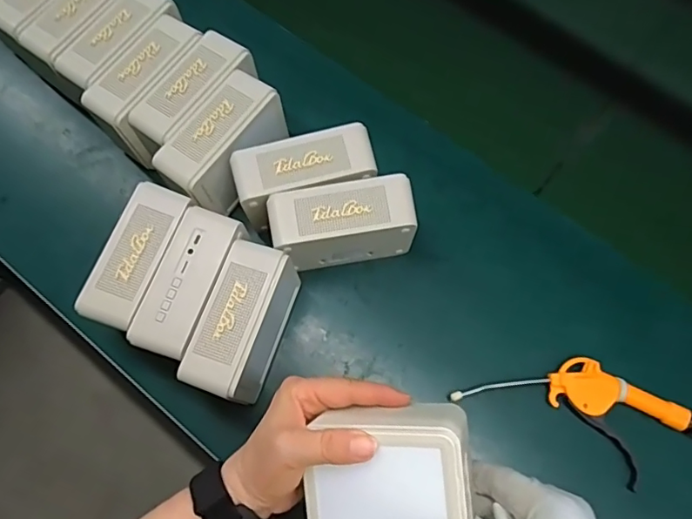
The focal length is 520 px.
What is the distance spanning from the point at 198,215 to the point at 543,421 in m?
0.40

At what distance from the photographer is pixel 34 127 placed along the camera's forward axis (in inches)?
25.34

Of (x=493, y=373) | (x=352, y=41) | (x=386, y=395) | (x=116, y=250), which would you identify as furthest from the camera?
(x=352, y=41)

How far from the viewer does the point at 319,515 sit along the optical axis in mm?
337

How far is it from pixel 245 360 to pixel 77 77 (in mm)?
345

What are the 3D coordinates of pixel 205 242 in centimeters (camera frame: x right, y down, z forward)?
(-12.9, -1.6, 48.2)

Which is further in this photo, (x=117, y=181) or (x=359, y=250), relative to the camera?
(x=117, y=181)

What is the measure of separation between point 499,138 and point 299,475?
45.7 centimetres

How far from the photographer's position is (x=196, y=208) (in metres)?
0.50

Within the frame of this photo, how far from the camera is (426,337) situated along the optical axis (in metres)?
0.56

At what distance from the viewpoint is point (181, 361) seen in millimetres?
450

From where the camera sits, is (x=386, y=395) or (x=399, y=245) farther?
(x=399, y=245)

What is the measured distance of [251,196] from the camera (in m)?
0.50

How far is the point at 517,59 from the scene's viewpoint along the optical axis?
1.997ft

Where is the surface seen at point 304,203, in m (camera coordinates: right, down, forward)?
(-0.039, -0.053, 0.491)

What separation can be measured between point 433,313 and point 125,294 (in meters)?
0.31

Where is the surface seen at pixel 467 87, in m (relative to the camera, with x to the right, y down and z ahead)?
(0.143, -0.201, 0.612)

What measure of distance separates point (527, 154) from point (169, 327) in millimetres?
445

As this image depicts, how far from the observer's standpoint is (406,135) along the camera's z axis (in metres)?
0.62

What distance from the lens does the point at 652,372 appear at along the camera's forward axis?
0.54 m

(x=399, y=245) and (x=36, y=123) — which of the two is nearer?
(x=399, y=245)

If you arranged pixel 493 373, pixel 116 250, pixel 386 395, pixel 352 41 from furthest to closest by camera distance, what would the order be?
pixel 352 41 → pixel 493 373 → pixel 116 250 → pixel 386 395

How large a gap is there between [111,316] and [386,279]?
0.917ft
